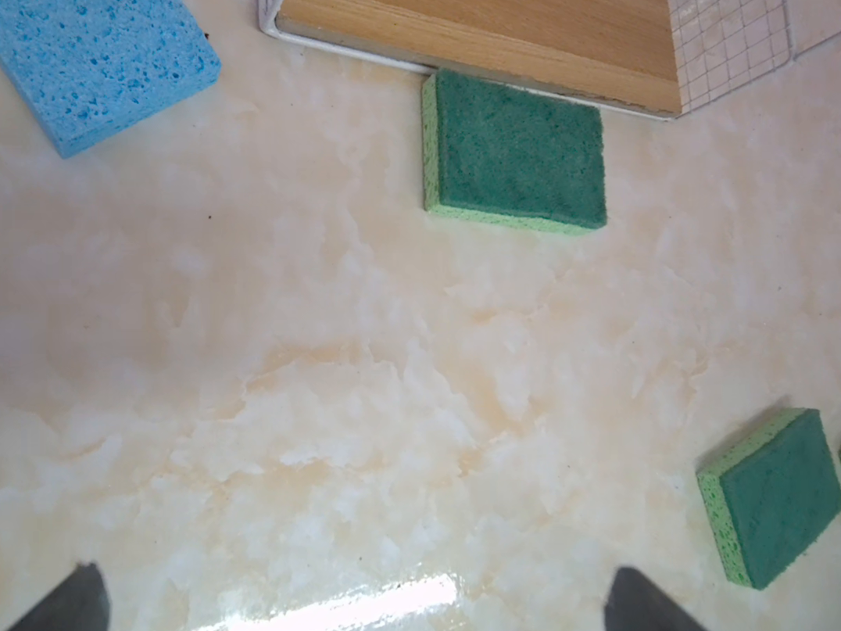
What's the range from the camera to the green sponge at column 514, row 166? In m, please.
0.287

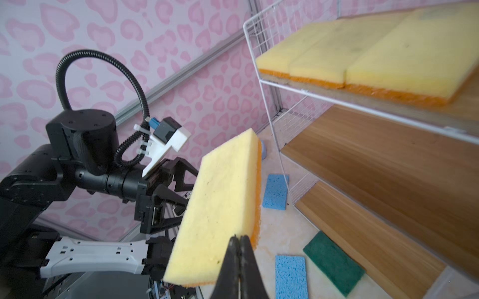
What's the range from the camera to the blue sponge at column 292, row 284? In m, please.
0.405

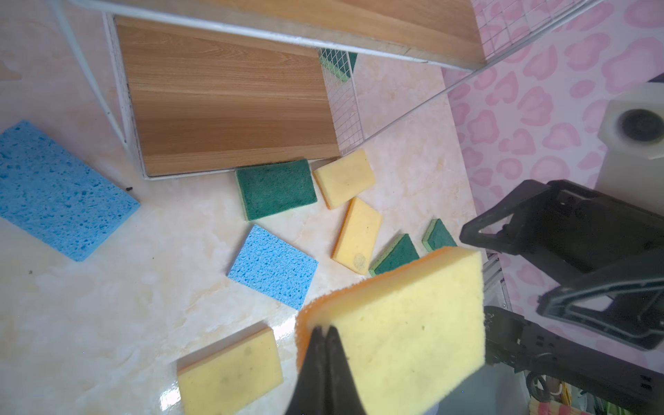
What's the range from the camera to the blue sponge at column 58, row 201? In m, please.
0.231

